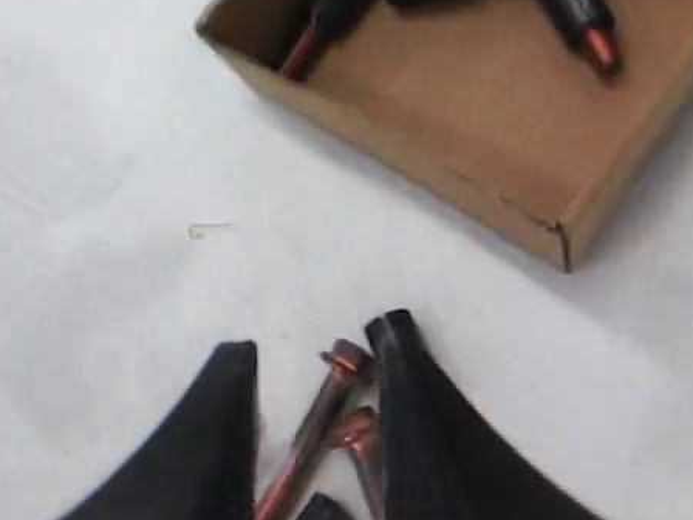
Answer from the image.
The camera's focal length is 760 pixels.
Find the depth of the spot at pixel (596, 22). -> That's 10.4 inches.
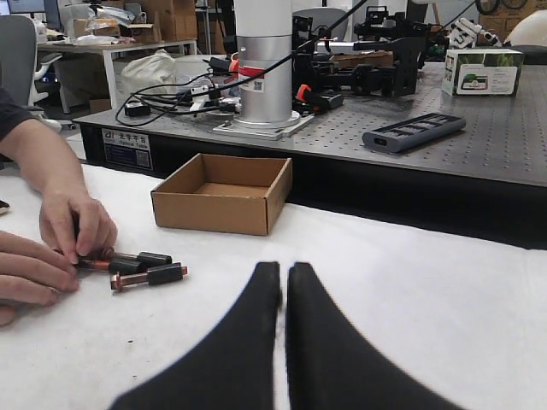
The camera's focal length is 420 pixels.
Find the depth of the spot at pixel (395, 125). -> That's 26.6 inches.
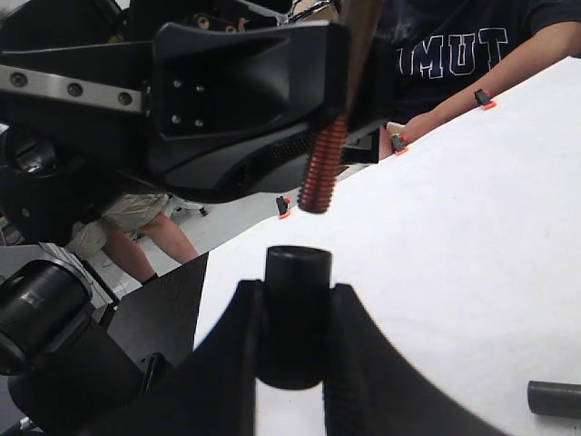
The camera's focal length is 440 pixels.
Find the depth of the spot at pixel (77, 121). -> That's 5.2 inches.
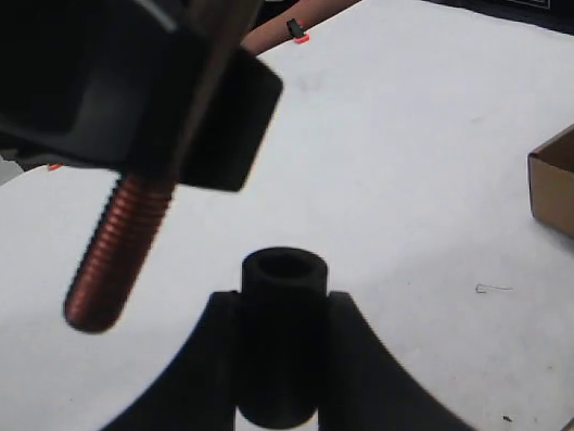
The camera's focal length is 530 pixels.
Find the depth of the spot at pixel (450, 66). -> That's 19.9 inches.
